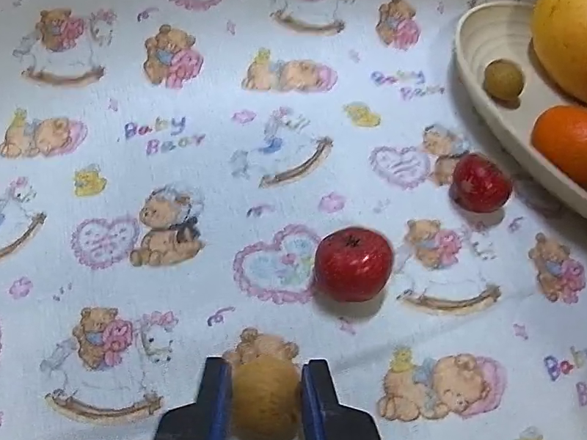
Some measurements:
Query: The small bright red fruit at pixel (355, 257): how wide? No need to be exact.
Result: About 3 cm, judging by the image.
